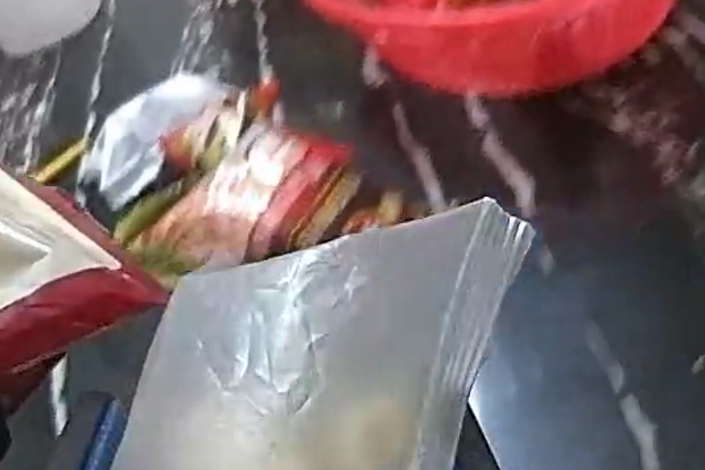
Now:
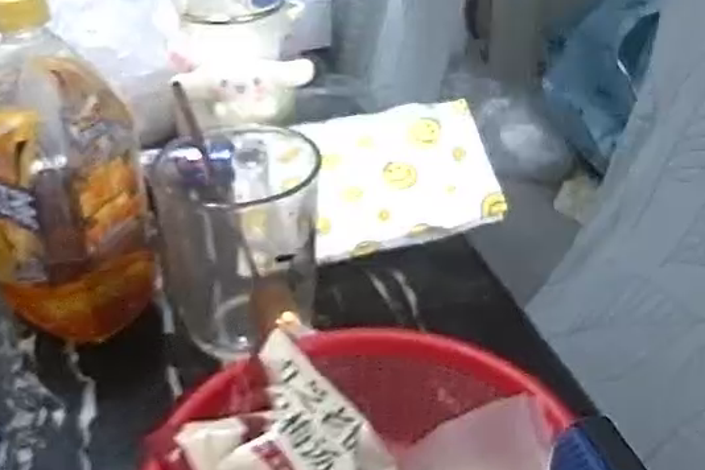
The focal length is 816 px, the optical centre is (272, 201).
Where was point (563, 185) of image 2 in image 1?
out of view
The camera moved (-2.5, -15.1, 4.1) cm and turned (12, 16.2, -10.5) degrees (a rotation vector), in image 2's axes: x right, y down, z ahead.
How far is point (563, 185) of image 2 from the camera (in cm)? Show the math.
Same point in image 1: out of view, so can't triangulate
Depth ≈ 177.9 cm
